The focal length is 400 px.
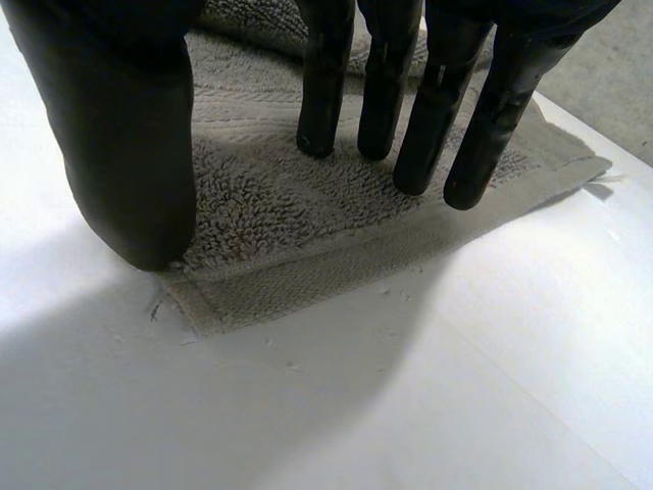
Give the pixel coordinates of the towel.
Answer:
(307,204)

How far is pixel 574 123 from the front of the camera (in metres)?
0.525

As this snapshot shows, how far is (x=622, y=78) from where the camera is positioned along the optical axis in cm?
50.0

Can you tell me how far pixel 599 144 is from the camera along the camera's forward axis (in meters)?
0.504
